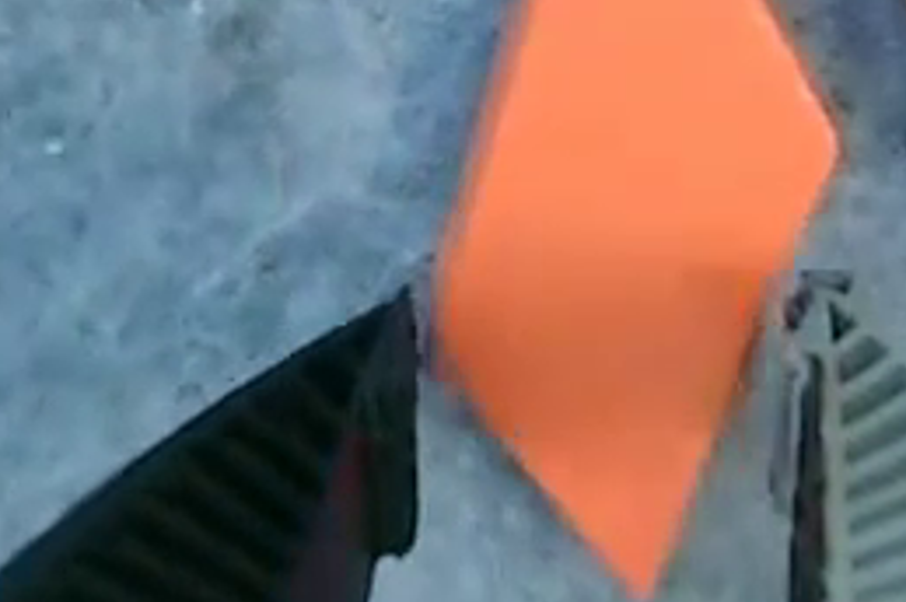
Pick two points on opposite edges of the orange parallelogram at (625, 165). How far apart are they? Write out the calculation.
Real size ≈ 2.7 cm
Edges: (482, 123), (810, 221)
Apparent size = √((810 - 482)² + (221 - 123)²) = 342 px
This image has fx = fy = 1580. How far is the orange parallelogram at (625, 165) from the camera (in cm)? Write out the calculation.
Depth = focal length · real size / apparent size = 1580 · 2.7 / 342 = 12.5 cm
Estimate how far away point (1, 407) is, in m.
0.133
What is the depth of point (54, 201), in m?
0.123
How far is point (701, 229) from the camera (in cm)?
12.1
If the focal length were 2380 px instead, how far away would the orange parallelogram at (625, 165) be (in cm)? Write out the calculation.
Depth = focal length · real size / apparent size = 2380 · 2.7 / 342 = 18.8 cm
